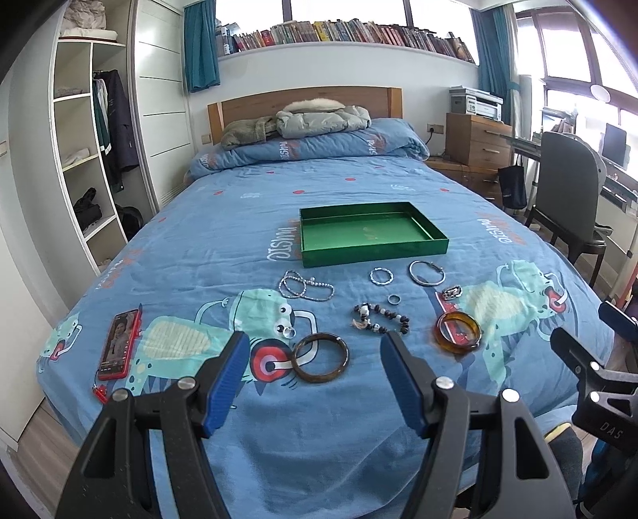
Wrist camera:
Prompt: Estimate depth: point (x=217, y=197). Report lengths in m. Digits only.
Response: 0.913

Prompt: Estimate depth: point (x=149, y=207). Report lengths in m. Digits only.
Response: 1.343

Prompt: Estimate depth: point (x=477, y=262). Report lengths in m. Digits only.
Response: 0.427

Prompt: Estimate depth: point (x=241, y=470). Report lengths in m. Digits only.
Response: 0.190

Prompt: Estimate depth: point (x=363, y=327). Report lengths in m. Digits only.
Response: 0.336

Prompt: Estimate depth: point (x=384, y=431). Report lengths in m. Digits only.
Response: 0.218

